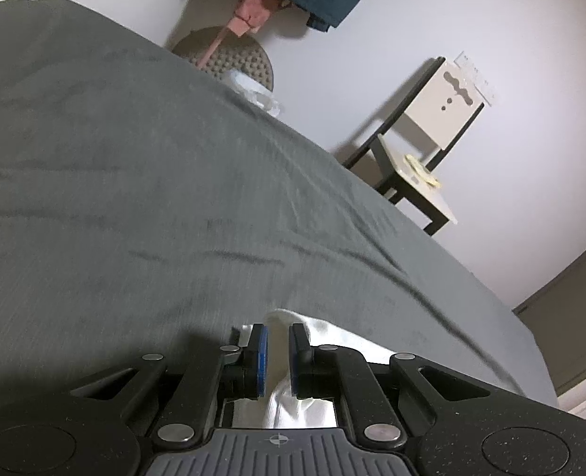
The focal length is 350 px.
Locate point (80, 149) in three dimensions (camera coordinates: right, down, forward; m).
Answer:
(-0.141, -0.060, 0.200)

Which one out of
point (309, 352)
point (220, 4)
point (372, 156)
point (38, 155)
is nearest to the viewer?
point (309, 352)

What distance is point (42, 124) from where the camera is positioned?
0.188 metres

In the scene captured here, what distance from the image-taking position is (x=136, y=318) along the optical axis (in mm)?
161

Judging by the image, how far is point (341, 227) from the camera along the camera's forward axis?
14.77 inches

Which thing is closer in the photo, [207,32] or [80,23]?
[80,23]

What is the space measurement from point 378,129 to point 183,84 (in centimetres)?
134.9

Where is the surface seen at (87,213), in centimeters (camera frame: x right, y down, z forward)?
(-11.6, -1.4, 17.6)

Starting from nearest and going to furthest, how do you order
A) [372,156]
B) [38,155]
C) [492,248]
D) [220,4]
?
1. [38,155]
2. [220,4]
3. [372,156]
4. [492,248]

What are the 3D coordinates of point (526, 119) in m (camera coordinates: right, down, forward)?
(1.314, -0.667, 1.590)

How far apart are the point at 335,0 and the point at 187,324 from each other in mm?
1199

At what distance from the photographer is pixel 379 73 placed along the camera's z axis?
1.480m

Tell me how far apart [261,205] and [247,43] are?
4.400ft

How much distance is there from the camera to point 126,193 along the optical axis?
207 millimetres

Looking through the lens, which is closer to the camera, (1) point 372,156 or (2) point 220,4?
(2) point 220,4

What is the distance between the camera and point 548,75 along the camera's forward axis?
143.1cm

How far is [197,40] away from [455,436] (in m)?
1.577

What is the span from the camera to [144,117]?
273 millimetres

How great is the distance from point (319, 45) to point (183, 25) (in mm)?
598

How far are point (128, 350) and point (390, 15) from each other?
1644 millimetres

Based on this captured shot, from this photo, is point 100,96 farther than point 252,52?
No

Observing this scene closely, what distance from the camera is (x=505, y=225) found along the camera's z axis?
6.569 feet

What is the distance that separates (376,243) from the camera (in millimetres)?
409
